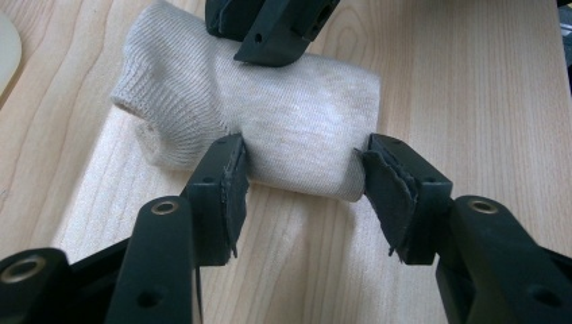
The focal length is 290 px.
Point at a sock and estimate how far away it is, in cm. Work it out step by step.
Pixel: (270, 122)
Edges: (123, 70), (353, 149)
Span in the image = sqrt((353 - 123)^2 + (149 - 70)^2) = 243 px
Actual span ≈ 7.1 cm
Distance from the camera = focal length * actual span / span in the image = 290 * 7.1 / 243 = 8.5 cm
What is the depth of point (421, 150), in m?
0.129
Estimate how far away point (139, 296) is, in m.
0.044
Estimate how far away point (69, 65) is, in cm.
13.0
